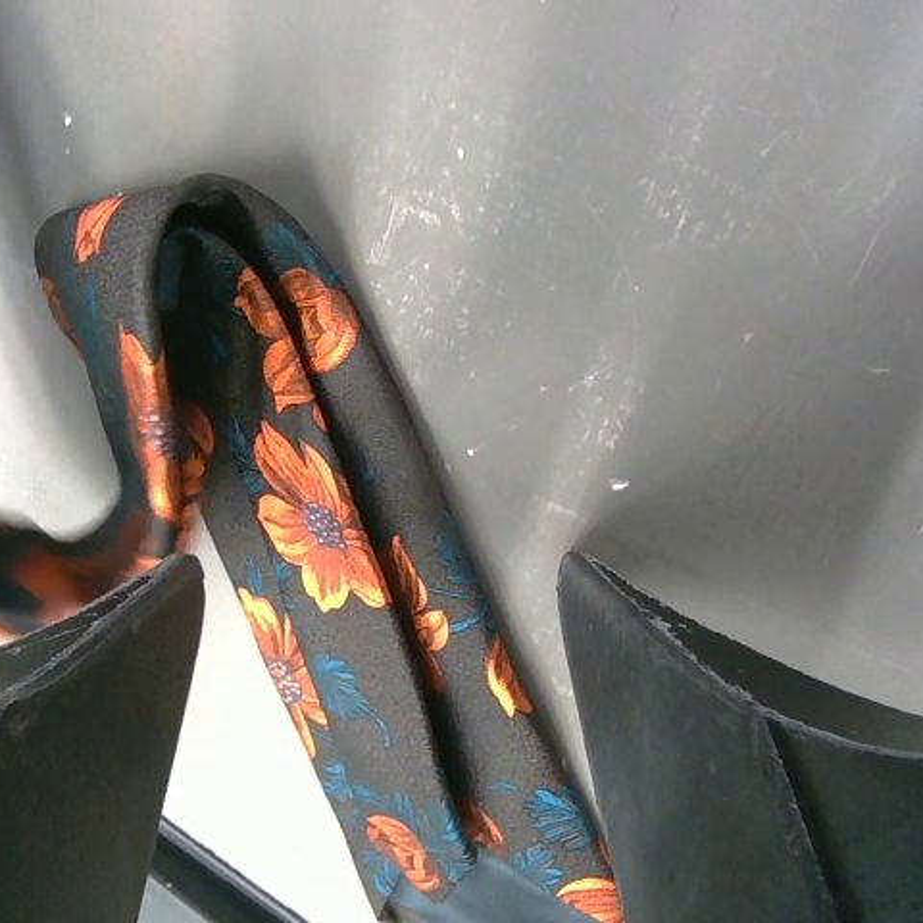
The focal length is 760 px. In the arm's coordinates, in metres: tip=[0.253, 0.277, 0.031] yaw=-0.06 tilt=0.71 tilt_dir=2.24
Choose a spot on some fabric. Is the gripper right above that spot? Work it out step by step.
Fabric: at (252, 408)
Spot straight below the gripper: (415, 541)
Offset right in the picture ≈ -0.039 m
Offset up in the picture ≈ 0.025 m
Picture right, in the arm's axes = (cos(yaw), sin(yaw)) = (cos(-0.06), sin(-0.06)) = (0.998, -0.060)
Picture up, in the arm's axes = (-sin(yaw), cos(yaw)) = (0.060, 0.998)
Move = offset right × picture right + offset up × picture up = -0.039 × (0.998, -0.060) + 0.025 × (0.060, 0.998) = (-0.037, 0.027) m
Goal = tip + move = (0.253, 0.277) + (-0.037, 0.027) = (0.216, 0.304) m
Length of the move = √((-0.037)² + 0.027²) = 0.046 m
Lined up (within 0.02 m)? 0.046 ≥ 0.02, so no
